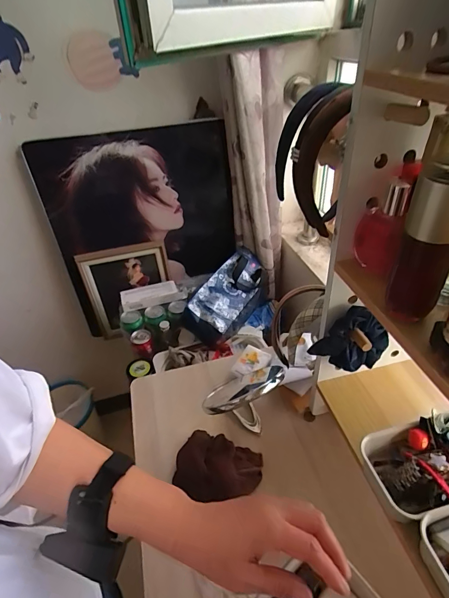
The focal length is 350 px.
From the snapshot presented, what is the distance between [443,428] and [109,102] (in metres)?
0.987

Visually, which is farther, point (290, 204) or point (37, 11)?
point (290, 204)

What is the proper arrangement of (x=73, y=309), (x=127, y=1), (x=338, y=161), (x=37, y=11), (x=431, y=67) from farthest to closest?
(x=73, y=309), (x=37, y=11), (x=127, y=1), (x=338, y=161), (x=431, y=67)

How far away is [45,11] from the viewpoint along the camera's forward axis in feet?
2.488

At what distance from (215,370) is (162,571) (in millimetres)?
327

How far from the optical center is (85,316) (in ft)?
3.698

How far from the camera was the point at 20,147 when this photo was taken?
0.880m

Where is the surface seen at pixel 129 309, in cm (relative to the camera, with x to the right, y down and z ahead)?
(-27.3, 3.0, 100.6)

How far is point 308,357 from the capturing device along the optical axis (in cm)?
66.9

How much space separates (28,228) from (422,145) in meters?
0.968

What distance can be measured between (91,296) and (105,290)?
5.0cm

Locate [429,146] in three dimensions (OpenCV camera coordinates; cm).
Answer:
(20.3, -15.1, 34.7)

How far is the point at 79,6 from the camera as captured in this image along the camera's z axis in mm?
745

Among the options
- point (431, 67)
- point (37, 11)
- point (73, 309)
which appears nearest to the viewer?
point (431, 67)

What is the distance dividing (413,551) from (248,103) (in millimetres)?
847

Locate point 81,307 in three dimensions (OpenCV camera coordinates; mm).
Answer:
(-454, 27, 1111)

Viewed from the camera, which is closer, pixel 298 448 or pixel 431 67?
pixel 431 67

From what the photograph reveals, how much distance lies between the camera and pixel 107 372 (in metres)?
1.138

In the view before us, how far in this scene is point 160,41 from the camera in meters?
0.554

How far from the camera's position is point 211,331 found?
0.916 meters

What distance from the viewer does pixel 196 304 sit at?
0.913 meters

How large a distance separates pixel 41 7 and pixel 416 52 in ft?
2.684

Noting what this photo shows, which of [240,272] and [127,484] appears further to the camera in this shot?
[240,272]
